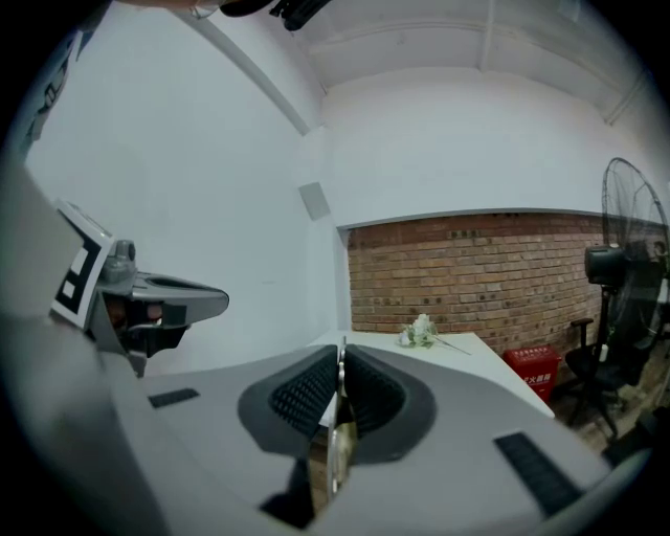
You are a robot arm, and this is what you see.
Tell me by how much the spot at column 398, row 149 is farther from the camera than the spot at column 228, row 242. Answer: 38.9 cm
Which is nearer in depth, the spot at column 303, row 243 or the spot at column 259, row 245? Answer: The spot at column 259, row 245
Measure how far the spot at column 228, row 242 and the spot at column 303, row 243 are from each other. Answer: 48.2 cm
